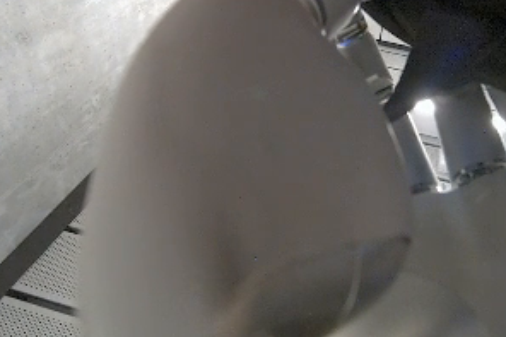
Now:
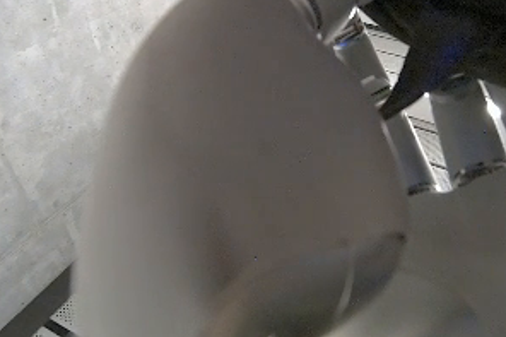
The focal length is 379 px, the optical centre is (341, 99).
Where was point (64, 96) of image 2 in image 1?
out of view
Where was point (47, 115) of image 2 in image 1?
out of view
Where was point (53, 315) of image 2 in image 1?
out of view
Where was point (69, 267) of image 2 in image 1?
out of view
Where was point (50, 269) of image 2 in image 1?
out of view
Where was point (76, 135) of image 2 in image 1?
out of view
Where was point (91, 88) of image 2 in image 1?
out of view
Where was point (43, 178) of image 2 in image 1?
out of view
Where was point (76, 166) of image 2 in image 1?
out of view
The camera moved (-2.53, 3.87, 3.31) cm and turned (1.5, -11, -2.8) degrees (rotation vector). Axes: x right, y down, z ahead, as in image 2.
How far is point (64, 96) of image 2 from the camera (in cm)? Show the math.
Same point in image 1: out of view, so can't triangulate
Estimated depth ≈ 95.5 cm
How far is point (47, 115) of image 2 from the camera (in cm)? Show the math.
Same point in image 1: out of view, so can't triangulate
Estimated depth ≈ 92.8 cm
